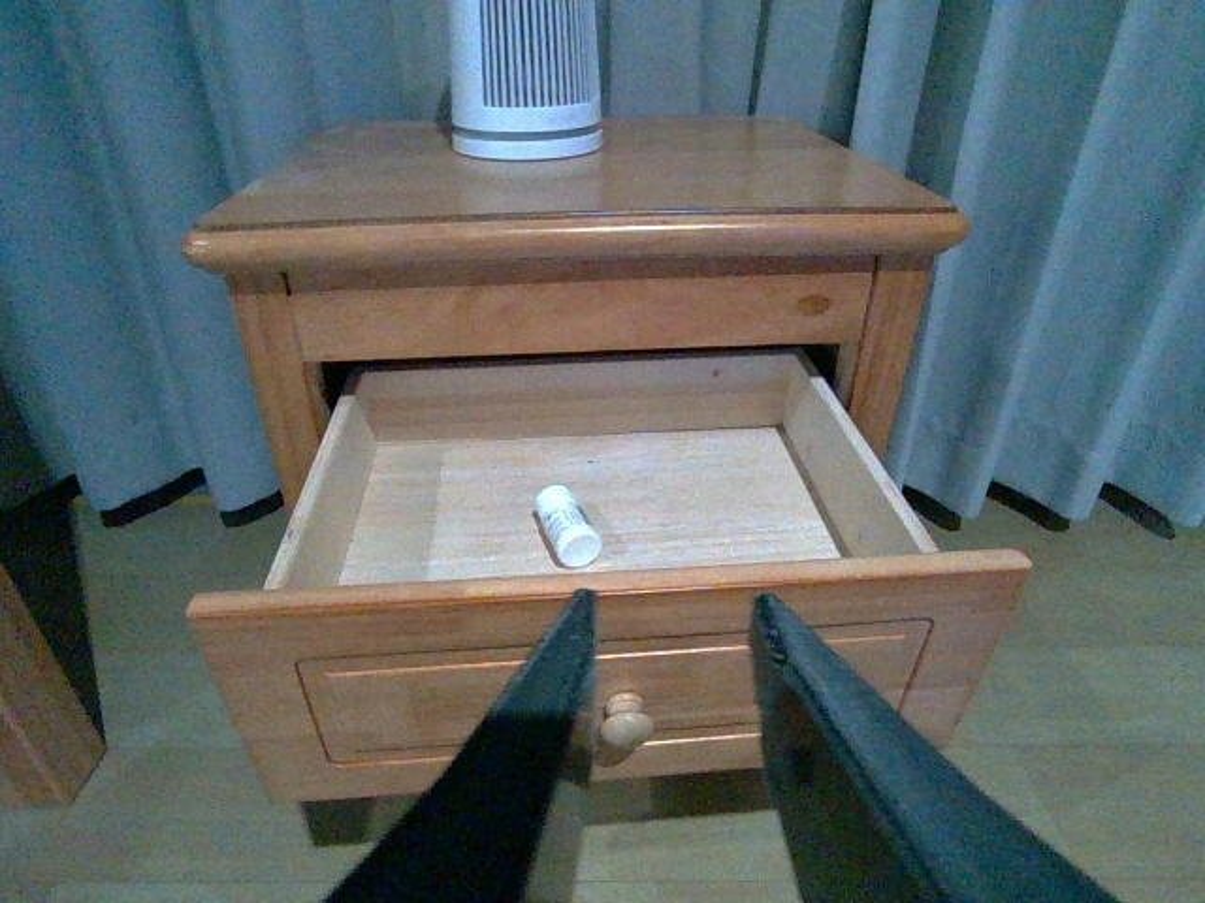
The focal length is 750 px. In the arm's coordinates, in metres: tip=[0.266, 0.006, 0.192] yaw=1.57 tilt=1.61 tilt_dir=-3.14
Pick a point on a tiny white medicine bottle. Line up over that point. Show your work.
Tiny white medicine bottle: pixel (567, 525)
Spot straight below the gripper: below the image
Offset right in the image ≈ -0.026 m
Offset up in the image ≈ 0.314 m
Image right, in the arm's axes = (cos(yaw), sin(yaw)) = (cos(1.57), sin(1.57)) = (0.001, 1.000)
Image up, in the arm's axes = (-sin(yaw), cos(yaw)) = (-1.000, 0.001)
Move = offset right × image right + offset up × image up = -0.026 × (0.001, 1.000) + 0.314 × (-1.000, 0.001) = (-0.314, -0.026) m
Goal = tip + move = (0.266, 0.006) + (-0.314, -0.026) = (-0.048, -0.020) m
Length of the move = √((-0.314)² + (-0.026)²) = 0.315 m
Lined up already (within 0.02 m)? 0.315 ≥ 0.02, so no
